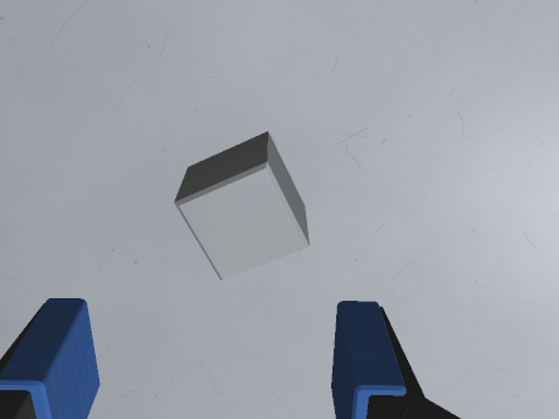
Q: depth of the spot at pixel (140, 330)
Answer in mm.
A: Around 268 millimetres
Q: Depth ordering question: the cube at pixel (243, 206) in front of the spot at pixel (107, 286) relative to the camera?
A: Yes
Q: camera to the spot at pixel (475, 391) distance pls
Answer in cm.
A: Around 28.7 centimetres
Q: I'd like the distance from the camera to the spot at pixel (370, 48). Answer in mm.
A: Around 207 millimetres
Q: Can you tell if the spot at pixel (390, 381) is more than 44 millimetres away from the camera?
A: Yes
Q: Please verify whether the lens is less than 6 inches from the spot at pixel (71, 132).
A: No
